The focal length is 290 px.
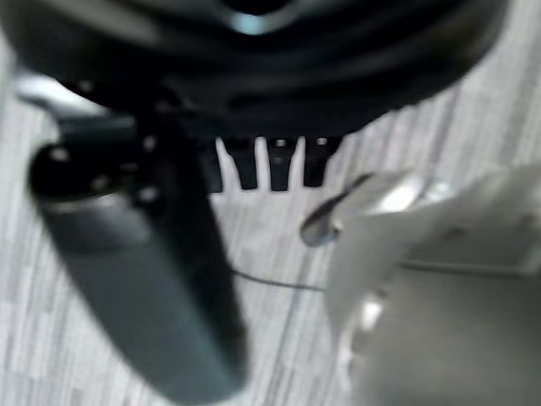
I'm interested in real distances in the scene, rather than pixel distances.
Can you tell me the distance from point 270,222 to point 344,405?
0.433m

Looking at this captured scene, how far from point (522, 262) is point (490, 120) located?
0.577 metres

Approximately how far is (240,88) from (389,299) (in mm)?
107

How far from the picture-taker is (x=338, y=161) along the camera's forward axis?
21.72 inches

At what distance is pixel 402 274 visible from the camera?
11.9 centimetres

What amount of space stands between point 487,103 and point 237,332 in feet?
2.097

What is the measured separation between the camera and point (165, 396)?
2.81 inches

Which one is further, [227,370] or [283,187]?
[283,187]

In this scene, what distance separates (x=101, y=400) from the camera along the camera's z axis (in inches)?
26.48

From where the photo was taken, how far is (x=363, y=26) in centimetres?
4.4

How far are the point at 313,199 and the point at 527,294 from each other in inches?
19.45

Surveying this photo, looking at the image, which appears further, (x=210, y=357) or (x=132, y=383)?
(x=132, y=383)

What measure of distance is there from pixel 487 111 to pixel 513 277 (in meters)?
0.581

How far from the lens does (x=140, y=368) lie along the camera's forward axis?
0.215 feet

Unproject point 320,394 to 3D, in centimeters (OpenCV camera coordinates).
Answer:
(11.0, 41.8, 62.9)

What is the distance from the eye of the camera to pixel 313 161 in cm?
13.7

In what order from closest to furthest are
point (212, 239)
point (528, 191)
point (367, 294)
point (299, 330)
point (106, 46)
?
point (106, 46) < point (212, 239) < point (528, 191) < point (367, 294) < point (299, 330)

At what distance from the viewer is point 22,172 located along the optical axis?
2.006 ft

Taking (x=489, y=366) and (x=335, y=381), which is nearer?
(x=489, y=366)

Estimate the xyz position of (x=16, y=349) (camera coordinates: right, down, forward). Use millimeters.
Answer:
(-617, 356, 692)

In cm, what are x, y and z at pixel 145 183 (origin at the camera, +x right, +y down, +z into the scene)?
(-2.3, -0.4, 5.2)

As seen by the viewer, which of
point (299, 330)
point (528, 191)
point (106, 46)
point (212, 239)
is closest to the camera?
point (106, 46)

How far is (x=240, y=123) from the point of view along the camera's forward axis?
6.2cm
